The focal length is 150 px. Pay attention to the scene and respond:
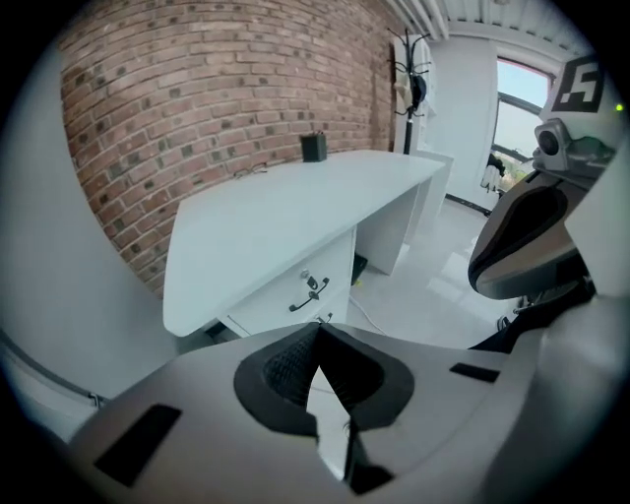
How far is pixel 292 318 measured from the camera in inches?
12.89

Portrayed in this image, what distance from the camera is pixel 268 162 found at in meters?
0.627

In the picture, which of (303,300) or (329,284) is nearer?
(303,300)

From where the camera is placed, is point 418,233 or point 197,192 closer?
point 197,192

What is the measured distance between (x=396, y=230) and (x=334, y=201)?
2.299 feet

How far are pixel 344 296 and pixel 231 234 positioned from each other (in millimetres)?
420

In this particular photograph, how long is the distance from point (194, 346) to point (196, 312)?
69.1 centimetres

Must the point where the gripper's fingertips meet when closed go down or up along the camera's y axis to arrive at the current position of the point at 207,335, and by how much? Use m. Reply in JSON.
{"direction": "down", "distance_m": 0.439}

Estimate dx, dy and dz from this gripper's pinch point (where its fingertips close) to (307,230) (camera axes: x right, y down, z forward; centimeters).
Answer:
(-1.8, -7.8, 7.3)

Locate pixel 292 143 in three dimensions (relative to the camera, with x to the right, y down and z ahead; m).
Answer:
(-0.117, -0.548, 0.658)

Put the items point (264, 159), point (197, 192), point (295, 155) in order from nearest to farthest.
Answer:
point (197, 192)
point (264, 159)
point (295, 155)

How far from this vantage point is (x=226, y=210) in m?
0.269

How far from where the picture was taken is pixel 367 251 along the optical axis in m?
1.044

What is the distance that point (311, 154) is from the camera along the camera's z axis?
57.8cm

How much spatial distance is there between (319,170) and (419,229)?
141.2cm

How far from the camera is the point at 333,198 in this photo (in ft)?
0.839

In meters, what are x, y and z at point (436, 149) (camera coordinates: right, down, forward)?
(1.196, -1.004, 1.054)

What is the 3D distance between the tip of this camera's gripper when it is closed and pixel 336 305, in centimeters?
40.4

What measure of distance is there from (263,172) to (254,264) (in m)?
0.537

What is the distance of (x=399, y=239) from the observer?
2.649 ft

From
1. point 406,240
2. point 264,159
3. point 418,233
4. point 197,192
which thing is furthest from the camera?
point 418,233

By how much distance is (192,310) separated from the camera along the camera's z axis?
0.341 ft

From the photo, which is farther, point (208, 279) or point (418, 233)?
point (418, 233)

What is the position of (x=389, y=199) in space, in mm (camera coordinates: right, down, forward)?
(134, -93, 246)

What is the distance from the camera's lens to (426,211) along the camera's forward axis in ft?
4.412

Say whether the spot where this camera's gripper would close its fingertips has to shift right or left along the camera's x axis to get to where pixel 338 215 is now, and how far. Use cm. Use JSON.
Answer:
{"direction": "right", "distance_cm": 2.4}

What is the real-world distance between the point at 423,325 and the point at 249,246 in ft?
3.341
